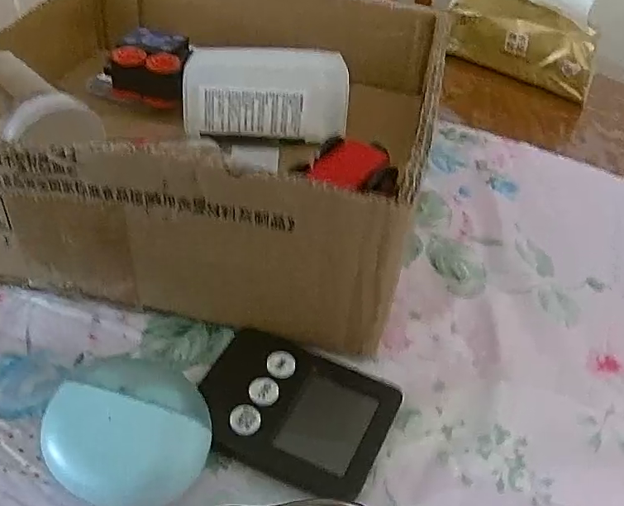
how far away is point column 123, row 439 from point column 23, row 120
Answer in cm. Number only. 15.6
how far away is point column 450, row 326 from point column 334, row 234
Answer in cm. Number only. 8.8
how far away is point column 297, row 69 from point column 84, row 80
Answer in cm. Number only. 16.7
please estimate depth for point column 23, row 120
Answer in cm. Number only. 24.9
